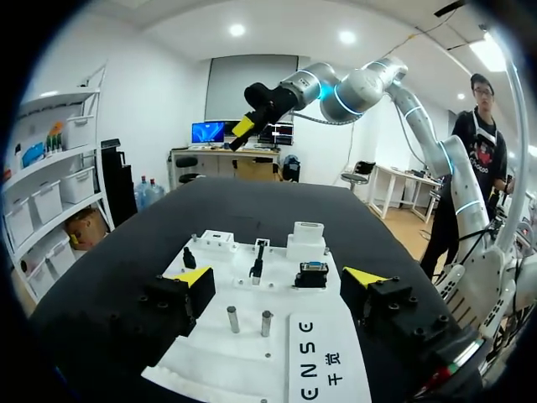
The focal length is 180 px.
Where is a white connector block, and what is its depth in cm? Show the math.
Pixel: (306, 243)
Opposite edges: (288, 241), (325, 241)
Size in the image = 325 − 288 = 37 px
Physical size ≈ 6.0 cm
Depth = focal length × physical size ÷ size in the image = 180 × 6.0 ÷ 37 = 29.2 cm
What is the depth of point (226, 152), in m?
2.277
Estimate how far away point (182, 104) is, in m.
2.225
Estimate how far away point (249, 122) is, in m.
0.302
